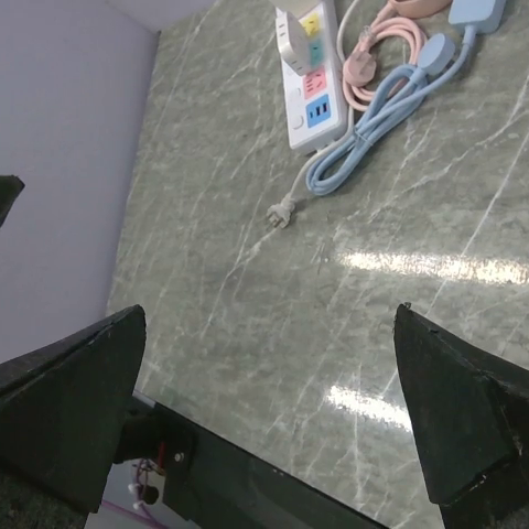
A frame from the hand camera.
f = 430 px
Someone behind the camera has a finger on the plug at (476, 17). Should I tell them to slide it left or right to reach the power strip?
left
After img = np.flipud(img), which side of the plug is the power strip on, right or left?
left
